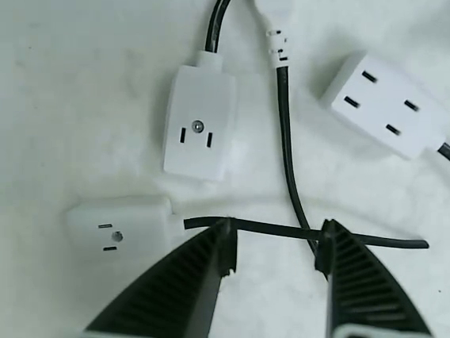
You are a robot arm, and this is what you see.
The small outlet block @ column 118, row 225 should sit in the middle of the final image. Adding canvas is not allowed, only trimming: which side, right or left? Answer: right
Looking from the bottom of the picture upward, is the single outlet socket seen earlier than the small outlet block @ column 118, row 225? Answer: no
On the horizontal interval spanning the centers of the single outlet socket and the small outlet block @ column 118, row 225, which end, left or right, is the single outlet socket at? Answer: right
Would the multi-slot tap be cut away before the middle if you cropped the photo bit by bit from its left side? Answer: no
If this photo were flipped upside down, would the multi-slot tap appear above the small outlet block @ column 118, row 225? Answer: no
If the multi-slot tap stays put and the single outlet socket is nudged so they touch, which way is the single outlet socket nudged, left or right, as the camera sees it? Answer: right
